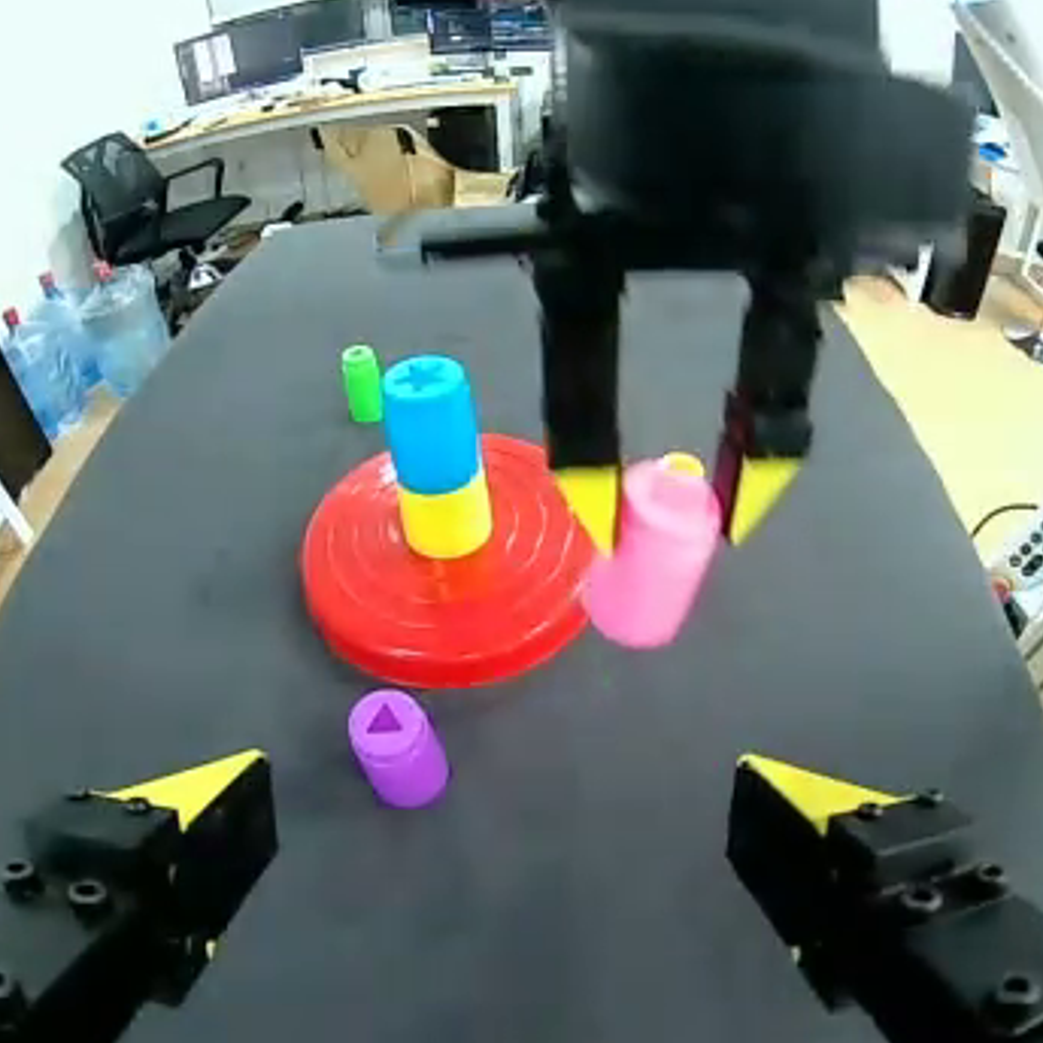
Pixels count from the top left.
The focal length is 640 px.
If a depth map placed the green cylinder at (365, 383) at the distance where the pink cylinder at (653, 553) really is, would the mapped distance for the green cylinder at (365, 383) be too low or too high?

Too low.

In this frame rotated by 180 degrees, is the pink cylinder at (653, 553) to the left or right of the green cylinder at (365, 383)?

Left.

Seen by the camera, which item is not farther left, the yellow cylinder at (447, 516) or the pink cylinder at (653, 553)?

The pink cylinder.

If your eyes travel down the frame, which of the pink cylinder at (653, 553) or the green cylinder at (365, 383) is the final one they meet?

The pink cylinder.

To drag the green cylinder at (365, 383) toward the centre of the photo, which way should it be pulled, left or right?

Right.

